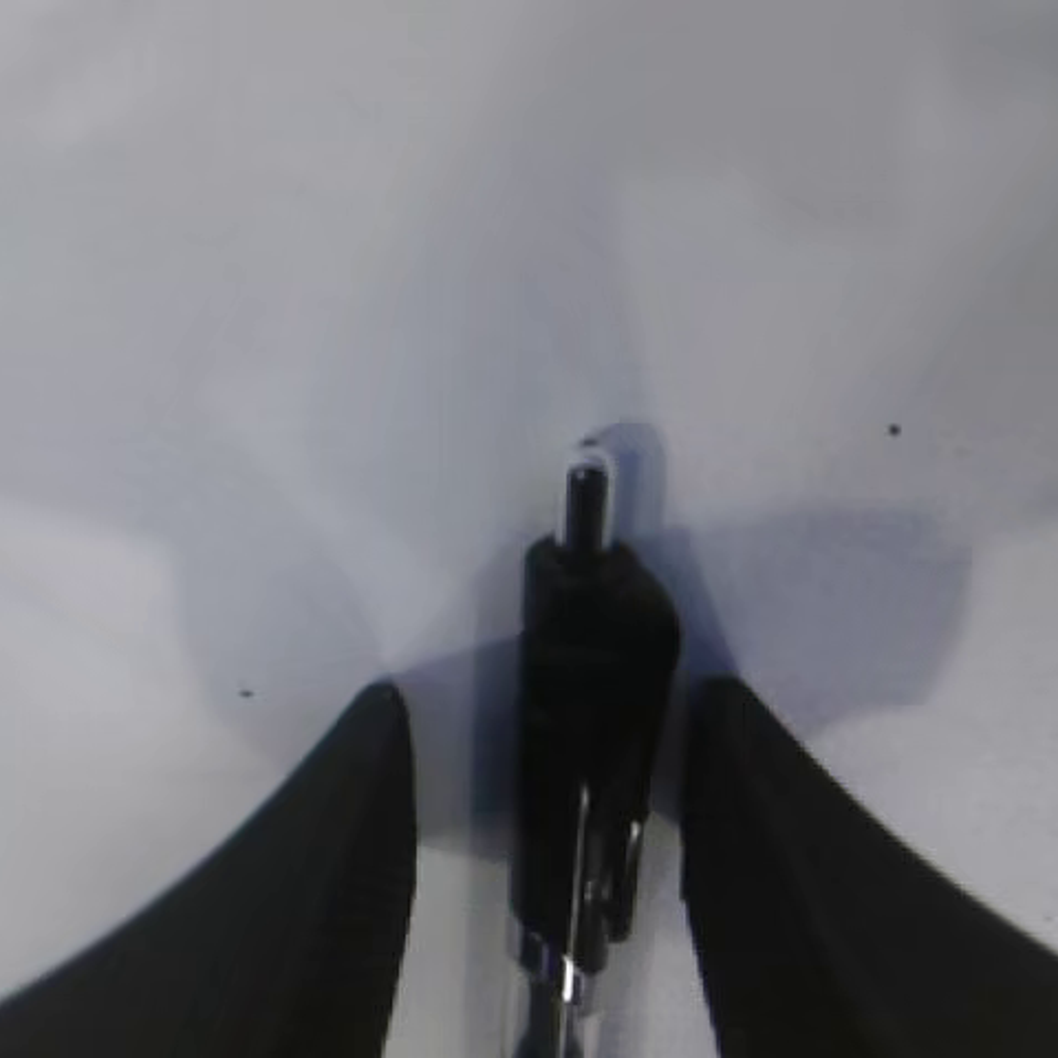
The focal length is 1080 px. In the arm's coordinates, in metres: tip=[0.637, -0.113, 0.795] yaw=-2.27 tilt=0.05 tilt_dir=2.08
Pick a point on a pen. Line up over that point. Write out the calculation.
Pen: pixel (600, 629)
Spot straight below the gripper: (542, 714)
Gap right in the picture ≈ 0.006 m
Gap up in the picture ≈ 0.018 m
Picture right, in the arm's axes = (cos(yaw), sin(yaw)) = (cos(-2.27), sin(-2.27)) = (-0.644, -0.765)
Picture up, in the arm's axes = (-sin(yaw), cos(yaw)) = (0.765, -0.644)
Move = gap right × picture right + gap up × picture up = 0.006 × (-0.644, -0.765) + 0.018 × (0.765, -0.644) = (0.010, -0.016) m
New position = tip + move = (0.637, -0.113) + (0.010, -0.016) = (0.647, -0.129) m
Length of the move = √(0.010² + (-0.016)²) = 0.019 m
Already lined up (within 0.02 m)? 0.019 < 0.02, so yes
